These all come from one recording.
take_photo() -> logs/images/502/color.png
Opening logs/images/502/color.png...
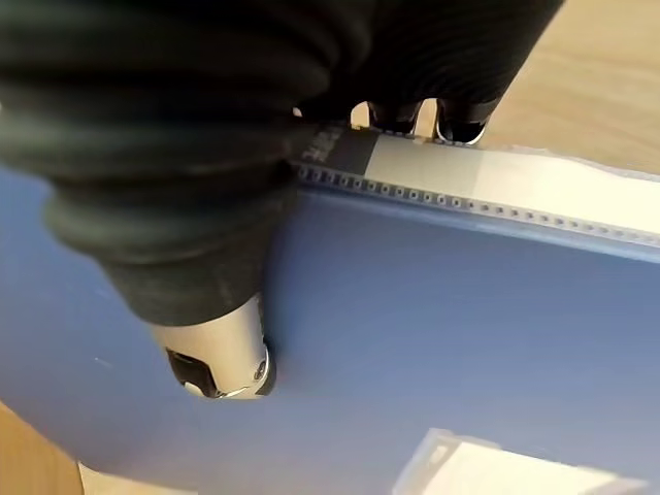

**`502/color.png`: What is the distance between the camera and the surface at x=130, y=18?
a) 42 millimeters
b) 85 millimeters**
a)

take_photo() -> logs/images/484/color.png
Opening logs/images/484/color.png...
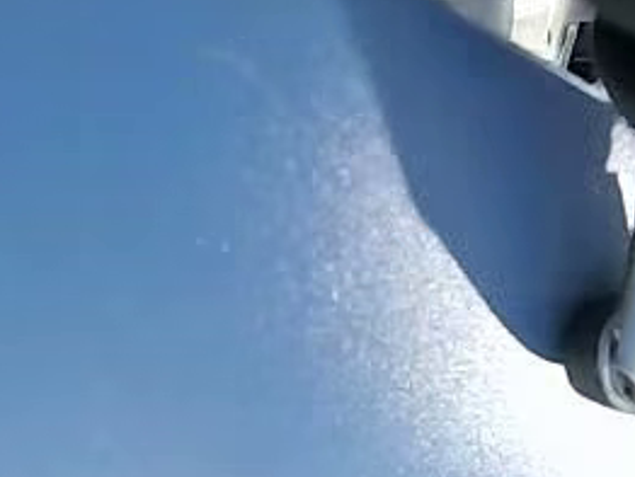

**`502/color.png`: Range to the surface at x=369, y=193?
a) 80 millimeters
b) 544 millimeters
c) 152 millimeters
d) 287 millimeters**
a)

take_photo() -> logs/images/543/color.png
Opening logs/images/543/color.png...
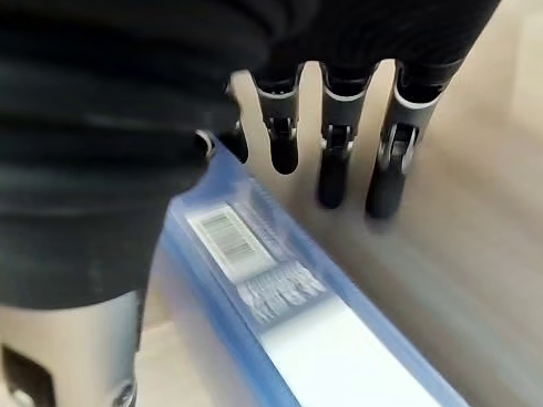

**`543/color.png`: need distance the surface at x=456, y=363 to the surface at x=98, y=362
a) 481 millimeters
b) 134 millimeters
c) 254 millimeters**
b)

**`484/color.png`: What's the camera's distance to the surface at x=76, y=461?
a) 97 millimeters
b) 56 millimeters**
a)

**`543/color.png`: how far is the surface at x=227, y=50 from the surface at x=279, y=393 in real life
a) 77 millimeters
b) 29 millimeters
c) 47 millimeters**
a)

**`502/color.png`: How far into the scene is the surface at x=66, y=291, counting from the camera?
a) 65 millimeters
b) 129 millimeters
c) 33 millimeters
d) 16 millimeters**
b)

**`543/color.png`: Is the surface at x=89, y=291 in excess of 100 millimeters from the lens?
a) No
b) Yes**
a)

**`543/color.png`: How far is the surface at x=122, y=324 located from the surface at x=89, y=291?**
13 millimeters

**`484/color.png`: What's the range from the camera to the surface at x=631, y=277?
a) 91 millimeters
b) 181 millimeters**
a)

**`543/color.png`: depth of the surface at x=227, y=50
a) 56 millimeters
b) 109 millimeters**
a)

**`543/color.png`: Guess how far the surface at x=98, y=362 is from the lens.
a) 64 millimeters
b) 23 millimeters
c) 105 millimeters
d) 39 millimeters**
a)

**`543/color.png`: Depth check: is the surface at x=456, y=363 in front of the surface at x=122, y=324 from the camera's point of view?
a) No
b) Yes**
a)

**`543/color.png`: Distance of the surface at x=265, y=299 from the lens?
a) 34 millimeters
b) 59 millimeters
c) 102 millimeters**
c)

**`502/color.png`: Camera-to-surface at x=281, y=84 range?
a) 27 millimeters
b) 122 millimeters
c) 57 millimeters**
c)

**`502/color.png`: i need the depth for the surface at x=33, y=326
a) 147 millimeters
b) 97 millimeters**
a)

